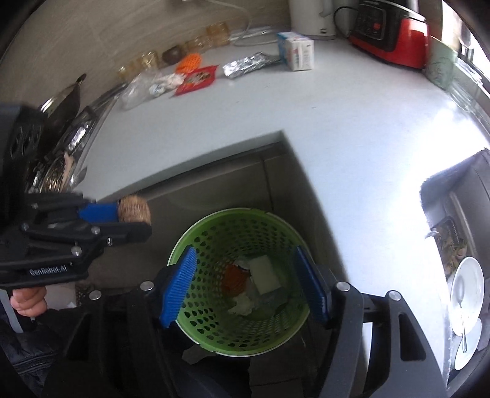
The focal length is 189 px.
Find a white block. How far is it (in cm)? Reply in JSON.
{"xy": [264, 274], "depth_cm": 49.5}
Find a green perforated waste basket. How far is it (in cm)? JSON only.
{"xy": [275, 226], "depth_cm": 33.7}
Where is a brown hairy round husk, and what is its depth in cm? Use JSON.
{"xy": [134, 209], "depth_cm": 13.5}
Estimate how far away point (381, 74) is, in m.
0.246
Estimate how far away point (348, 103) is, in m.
0.213
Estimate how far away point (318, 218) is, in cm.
16.2
